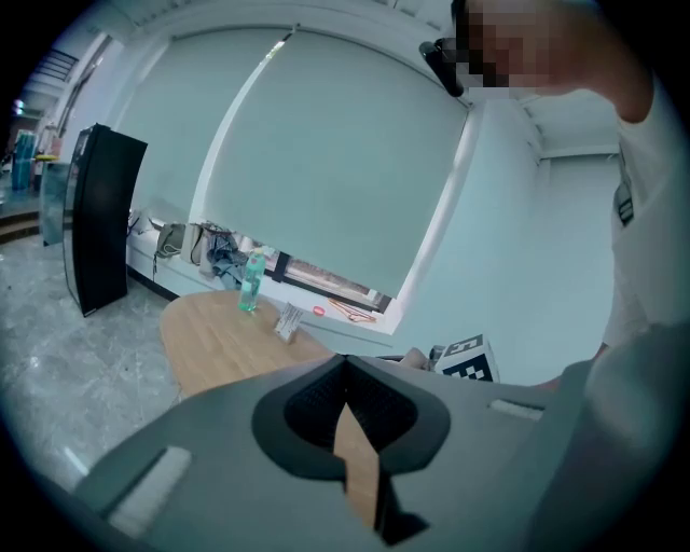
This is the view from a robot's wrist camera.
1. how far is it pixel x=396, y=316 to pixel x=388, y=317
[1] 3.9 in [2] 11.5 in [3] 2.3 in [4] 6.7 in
1
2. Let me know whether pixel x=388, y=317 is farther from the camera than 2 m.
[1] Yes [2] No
2
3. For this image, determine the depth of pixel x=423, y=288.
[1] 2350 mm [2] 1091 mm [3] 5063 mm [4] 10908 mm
2
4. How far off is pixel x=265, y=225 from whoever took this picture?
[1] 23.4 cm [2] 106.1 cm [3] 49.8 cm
2
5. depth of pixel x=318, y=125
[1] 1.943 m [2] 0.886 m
2
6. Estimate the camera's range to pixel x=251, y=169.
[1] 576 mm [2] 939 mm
2
